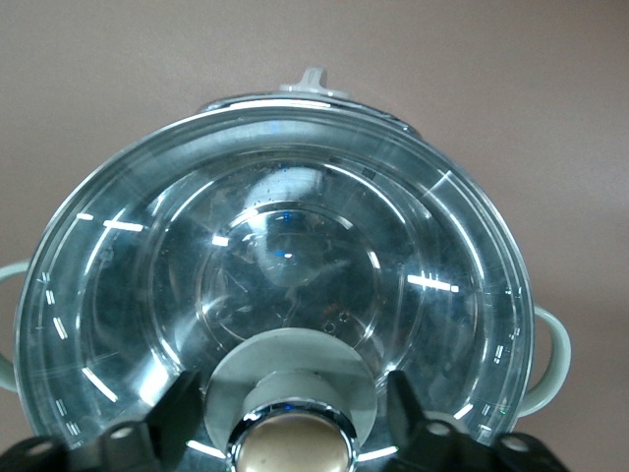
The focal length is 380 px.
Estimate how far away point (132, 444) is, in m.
0.10
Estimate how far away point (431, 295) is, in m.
0.19
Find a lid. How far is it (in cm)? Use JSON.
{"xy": [269, 211], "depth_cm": 19.2}
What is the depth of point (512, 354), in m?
0.18
